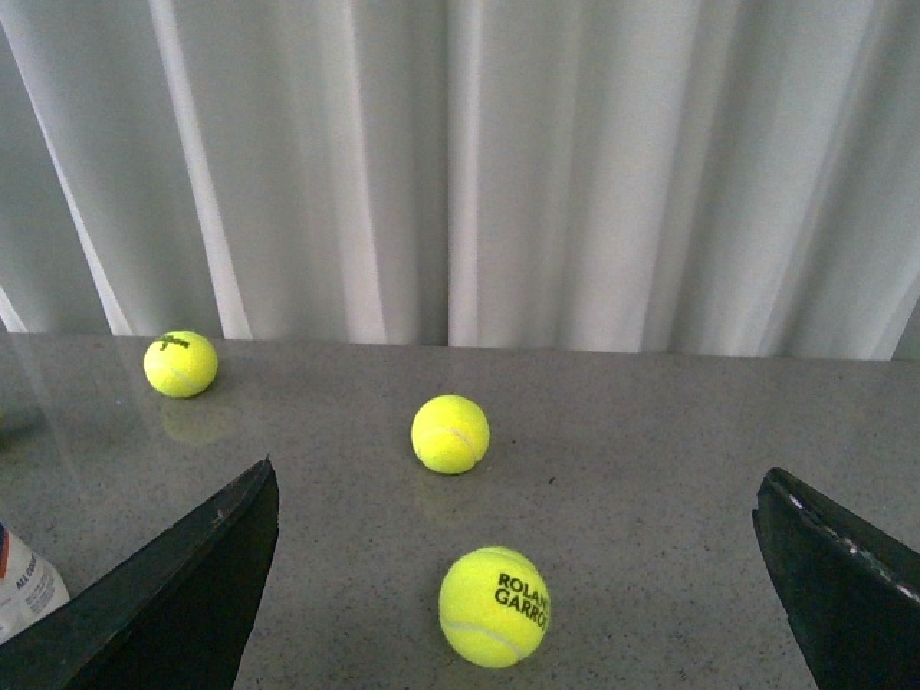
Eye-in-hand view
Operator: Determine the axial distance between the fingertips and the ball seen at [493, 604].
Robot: About 13.4cm.
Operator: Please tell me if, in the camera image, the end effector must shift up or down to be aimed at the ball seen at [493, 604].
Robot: Down.
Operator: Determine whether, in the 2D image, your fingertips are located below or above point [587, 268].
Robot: Below.
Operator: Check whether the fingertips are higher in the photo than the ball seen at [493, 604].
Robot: Yes.
